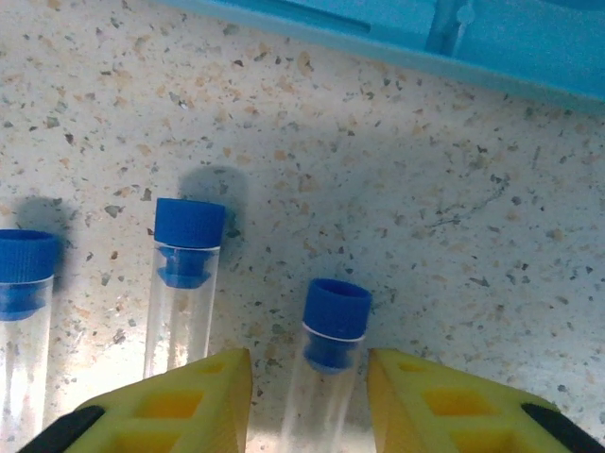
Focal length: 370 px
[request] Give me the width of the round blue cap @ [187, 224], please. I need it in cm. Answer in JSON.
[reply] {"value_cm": 1.1}
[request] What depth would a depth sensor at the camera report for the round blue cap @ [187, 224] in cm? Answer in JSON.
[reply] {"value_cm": 8.6}
